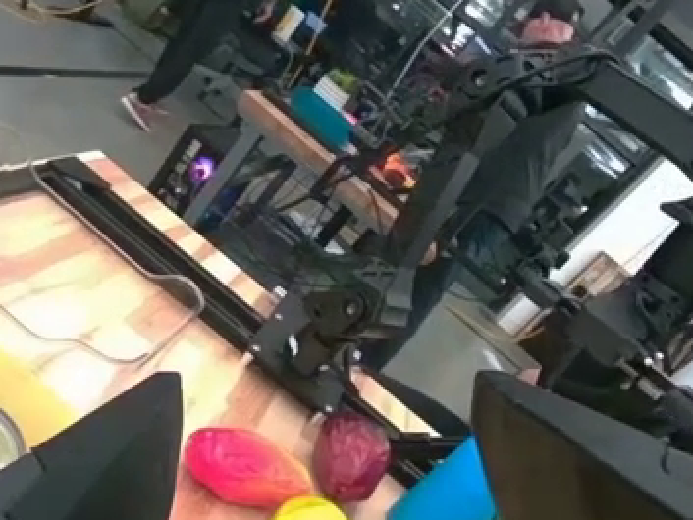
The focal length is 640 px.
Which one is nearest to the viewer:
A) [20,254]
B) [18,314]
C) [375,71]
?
[18,314]

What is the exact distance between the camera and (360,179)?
2.035 meters

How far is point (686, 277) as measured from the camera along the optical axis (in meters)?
0.543

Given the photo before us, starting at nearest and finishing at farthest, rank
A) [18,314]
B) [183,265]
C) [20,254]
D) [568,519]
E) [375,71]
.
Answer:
[568,519] < [18,314] < [20,254] < [183,265] < [375,71]

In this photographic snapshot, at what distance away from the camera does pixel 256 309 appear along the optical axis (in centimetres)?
84.0

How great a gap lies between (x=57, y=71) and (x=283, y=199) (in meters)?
1.518

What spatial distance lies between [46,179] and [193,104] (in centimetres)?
401.7

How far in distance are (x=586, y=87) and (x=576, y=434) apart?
1.952 feet

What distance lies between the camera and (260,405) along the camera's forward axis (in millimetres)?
674

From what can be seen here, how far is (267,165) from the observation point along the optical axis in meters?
2.577

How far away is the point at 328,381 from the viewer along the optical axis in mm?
752

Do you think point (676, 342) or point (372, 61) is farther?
point (372, 61)

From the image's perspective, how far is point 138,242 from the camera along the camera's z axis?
754mm

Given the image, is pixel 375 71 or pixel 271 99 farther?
pixel 375 71

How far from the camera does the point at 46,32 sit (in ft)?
12.331

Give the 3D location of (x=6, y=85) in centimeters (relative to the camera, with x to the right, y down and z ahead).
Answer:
(-159.2, -82.2, 284.9)

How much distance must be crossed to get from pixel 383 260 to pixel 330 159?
1314 millimetres

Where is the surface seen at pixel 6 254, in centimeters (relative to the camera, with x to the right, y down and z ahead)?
(-32.6, -0.6, 57.8)

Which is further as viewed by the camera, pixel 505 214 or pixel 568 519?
pixel 505 214

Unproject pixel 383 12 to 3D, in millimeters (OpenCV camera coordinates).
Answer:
(232, -1629, 4307)

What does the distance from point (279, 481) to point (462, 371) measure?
11.284 ft

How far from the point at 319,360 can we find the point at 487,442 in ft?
2.097

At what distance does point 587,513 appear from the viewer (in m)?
0.077
